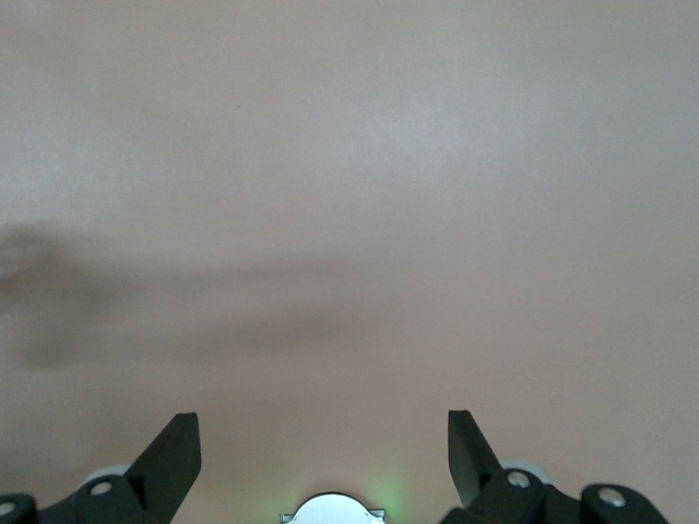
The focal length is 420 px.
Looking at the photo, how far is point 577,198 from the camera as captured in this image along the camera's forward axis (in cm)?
65.5

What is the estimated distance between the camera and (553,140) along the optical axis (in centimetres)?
64.0

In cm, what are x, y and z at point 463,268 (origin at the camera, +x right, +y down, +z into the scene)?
(17.9, 0.7, 67.9)

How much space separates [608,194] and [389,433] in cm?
53.2

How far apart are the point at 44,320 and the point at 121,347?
135 millimetres

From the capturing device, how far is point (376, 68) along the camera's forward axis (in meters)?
0.627

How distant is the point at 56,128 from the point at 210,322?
383 mm

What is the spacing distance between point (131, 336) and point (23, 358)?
0.193m

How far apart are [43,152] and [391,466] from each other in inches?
30.50

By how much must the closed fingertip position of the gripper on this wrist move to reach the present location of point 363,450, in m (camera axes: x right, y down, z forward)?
(0.030, 0.269, 0.578)

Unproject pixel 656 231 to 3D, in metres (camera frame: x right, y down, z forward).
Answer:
(0.482, -0.050, 0.663)

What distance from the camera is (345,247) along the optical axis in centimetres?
67.7

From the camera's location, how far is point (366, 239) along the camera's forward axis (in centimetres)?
67.4

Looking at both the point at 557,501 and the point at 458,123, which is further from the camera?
the point at 458,123

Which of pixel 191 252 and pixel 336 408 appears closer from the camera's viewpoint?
pixel 191 252

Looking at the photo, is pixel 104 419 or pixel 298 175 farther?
pixel 104 419

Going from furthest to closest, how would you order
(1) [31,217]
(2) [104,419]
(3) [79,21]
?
1. (2) [104,419]
2. (1) [31,217]
3. (3) [79,21]

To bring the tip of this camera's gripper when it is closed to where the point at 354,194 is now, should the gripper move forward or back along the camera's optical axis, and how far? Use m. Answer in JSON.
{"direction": "forward", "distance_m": 0.498}

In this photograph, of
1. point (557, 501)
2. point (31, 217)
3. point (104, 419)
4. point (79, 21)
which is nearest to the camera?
point (557, 501)

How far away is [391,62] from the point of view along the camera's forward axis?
62.5 centimetres

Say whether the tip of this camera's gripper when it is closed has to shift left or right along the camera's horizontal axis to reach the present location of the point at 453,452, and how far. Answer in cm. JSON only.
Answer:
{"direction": "right", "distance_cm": 4.5}

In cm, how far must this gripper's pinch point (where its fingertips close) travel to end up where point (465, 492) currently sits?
6.0

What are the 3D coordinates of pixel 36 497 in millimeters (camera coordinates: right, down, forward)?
(-573, 424, 762)

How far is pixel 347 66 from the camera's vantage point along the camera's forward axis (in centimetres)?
62.6

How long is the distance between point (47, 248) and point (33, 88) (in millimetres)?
245

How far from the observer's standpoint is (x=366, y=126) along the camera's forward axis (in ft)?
2.108

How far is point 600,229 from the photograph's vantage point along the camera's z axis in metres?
0.664
